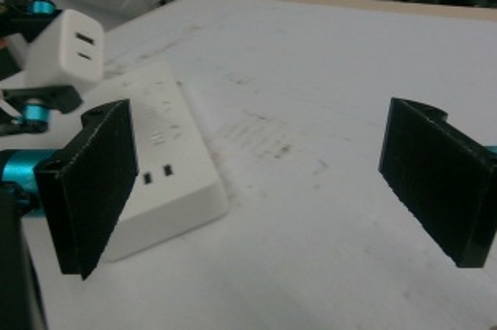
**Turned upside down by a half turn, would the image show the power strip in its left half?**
No.

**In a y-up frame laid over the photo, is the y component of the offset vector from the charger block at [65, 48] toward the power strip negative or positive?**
Negative.

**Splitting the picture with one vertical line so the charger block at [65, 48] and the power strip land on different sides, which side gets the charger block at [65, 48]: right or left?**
Left.

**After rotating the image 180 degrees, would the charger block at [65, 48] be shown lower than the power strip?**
Yes.

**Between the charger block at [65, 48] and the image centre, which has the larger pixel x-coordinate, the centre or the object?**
The centre.

